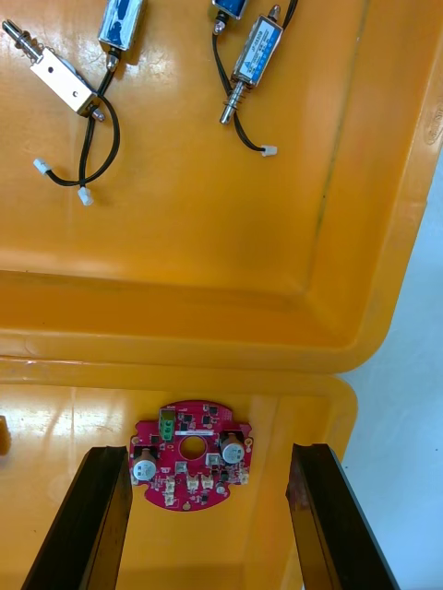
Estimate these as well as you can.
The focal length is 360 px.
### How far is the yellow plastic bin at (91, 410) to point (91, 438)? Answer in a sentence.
My estimate is 0.024 metres.

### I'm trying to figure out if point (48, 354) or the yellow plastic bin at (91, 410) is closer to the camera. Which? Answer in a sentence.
Point (48, 354) is nearer.

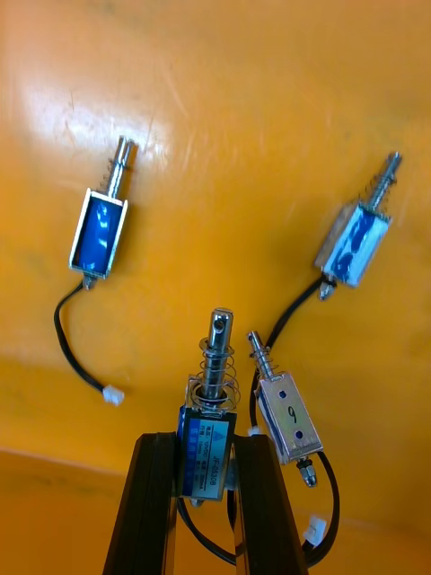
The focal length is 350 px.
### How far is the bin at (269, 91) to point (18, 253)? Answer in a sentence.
My estimate is 0.120 metres.

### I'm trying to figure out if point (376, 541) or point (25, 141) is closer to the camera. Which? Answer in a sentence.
Point (25, 141) is nearer.

